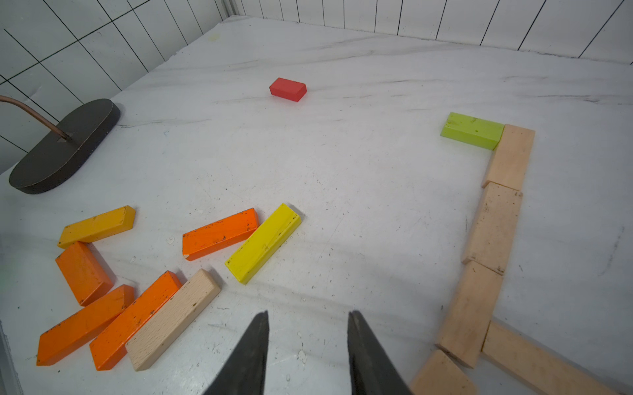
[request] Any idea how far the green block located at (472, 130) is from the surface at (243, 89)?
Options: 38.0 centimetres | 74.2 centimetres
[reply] 38.0 centimetres
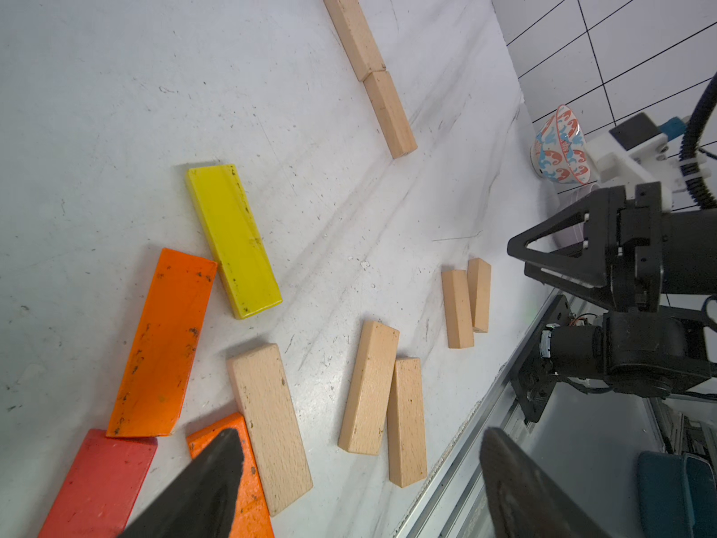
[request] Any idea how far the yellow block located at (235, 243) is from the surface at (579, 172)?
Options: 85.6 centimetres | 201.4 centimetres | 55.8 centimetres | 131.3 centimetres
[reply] 55.8 centimetres
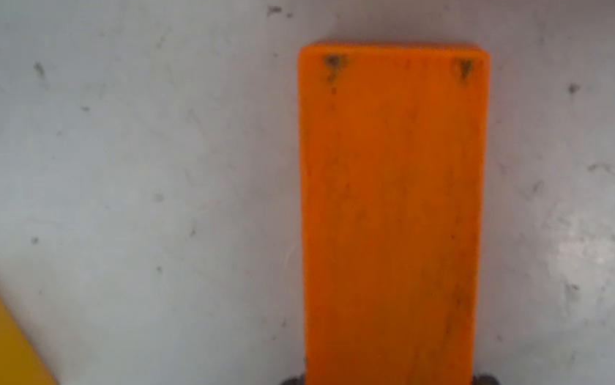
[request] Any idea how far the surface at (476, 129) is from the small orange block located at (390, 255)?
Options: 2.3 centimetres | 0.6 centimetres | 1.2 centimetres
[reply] 2.3 centimetres
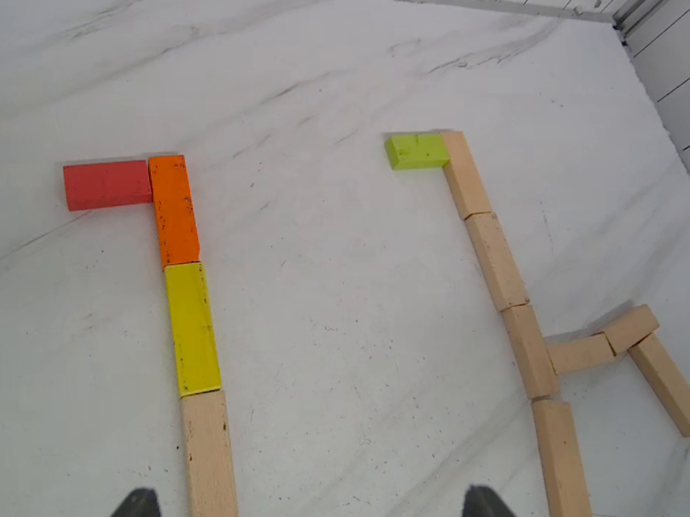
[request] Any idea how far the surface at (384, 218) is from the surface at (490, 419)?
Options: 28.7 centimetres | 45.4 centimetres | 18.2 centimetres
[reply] 18.2 centimetres
